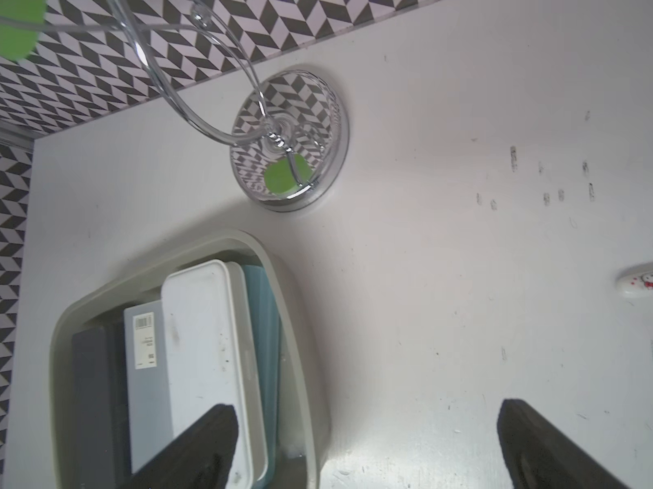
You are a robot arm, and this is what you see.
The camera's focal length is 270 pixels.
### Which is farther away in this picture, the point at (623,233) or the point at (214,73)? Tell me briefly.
The point at (214,73), by depth.

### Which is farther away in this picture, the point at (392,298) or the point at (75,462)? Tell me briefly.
The point at (75,462), by depth.

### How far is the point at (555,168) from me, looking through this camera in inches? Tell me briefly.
Approximately 8.8 in.

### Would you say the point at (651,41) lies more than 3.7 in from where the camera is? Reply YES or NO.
YES

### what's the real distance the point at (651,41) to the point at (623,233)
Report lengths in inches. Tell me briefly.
5.7 in

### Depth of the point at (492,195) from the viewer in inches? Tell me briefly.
I'd say 9.4 in.

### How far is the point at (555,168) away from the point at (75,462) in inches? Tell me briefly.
22.2 in or so.

